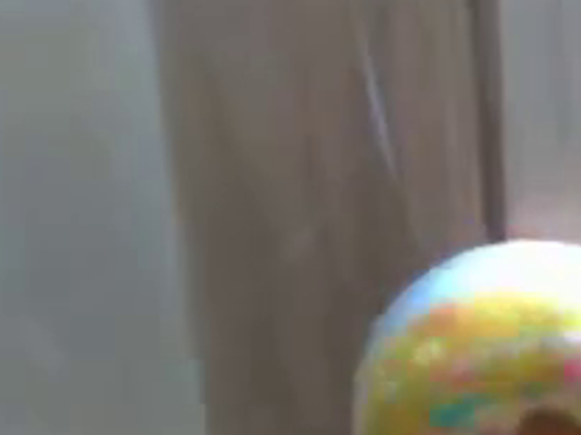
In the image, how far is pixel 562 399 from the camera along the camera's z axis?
10.2 cm

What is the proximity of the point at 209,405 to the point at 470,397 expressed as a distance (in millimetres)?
49

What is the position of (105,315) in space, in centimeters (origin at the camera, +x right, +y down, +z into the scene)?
(-2.6, 1.5, 14.4)

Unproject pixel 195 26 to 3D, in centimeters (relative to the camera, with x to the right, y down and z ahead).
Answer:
(-1.1, -2.5, 13.0)

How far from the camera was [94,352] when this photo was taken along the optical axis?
14.6 centimetres

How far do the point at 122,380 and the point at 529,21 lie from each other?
0.080 metres

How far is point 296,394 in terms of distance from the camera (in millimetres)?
136

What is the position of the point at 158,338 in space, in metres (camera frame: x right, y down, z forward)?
(-0.018, 0.018, 0.142)

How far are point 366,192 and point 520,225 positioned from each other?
0.021 metres

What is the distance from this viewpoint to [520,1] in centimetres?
11.4

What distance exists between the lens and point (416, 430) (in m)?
0.109

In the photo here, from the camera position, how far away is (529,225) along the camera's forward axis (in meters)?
0.119

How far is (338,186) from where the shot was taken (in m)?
0.127

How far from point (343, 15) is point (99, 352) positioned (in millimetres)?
62

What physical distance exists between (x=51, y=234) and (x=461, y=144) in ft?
0.203

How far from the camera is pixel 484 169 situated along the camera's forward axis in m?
0.120

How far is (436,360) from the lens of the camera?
0.351 ft
